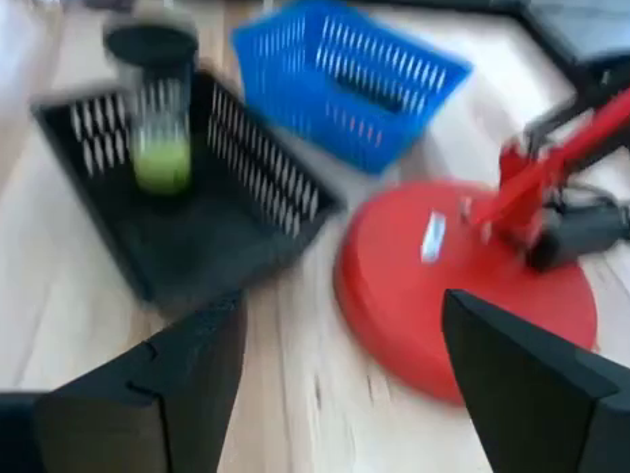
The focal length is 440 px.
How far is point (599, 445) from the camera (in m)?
0.057
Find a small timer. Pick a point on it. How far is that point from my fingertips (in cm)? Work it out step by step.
Where the fingertips would meet: at (347, 307), depth ≈ 10.9 cm
Small timer: at (159, 107), depth ≈ 23.7 cm
Forward = object depth - fingertip depth = 23.7 - 10.9 = 12.8 cm
Right of the fingertips ≈ -8.9 cm
Down from the fingertips ≈ -8.5 cm
Straight-line distance = √(forward² + right² + down²) = √(12.8² + (-8.9)² + (-8.5)²) = 17.8 cm
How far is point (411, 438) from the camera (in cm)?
20.8
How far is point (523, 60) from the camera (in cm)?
48.4
